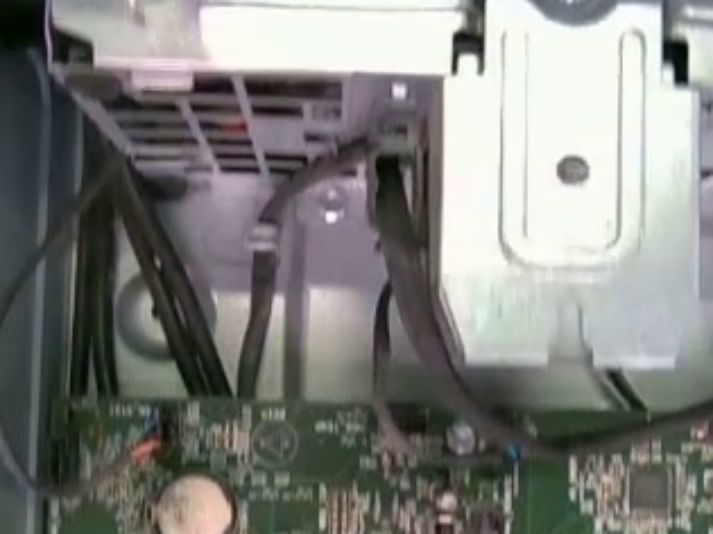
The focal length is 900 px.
Give the depth of the spot at 659,7 relative to the camera. Give it in centimeters. Number only.
Answer:
17.2
Depth to the spot at 175,424, please. Give it in centimeters. Number only.
Answer:
23.8
how far is it the spot at 659,7 to the spot at 277,428
Give it in centimeters. Number only.
Answer:
13.8
Give me the range from the camera to the spot at 628,211. Give it in centimeters. Number only.
Answer:
16.6
